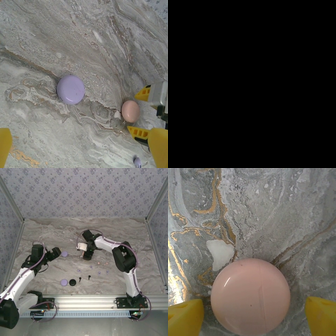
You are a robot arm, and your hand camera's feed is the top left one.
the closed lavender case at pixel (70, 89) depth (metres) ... 0.22
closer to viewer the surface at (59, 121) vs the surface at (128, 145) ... surface at (59, 121)
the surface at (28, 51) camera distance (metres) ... 0.21
